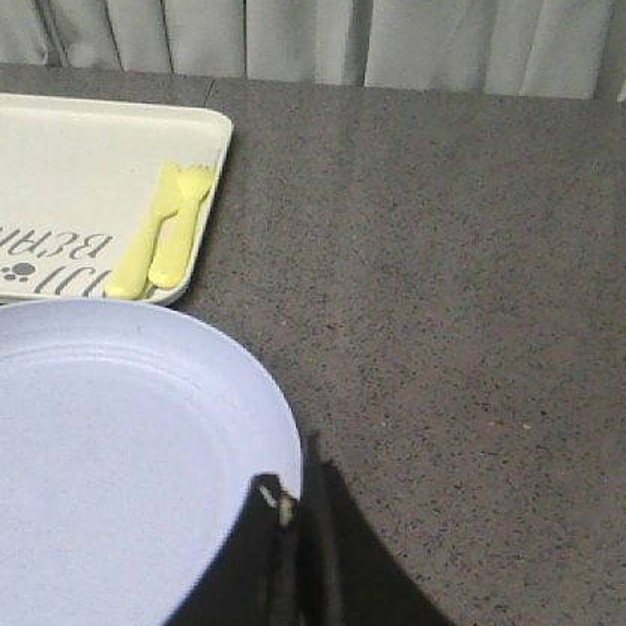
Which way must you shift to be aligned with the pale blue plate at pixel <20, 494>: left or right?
The pale blue plate at pixel <20, 494>? left.

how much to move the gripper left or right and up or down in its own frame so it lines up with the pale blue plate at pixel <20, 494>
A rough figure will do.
Move the gripper 0.13 metres to the left and 0.12 metres down.

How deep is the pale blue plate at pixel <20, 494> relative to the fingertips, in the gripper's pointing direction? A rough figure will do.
Looks like 0.20 metres.

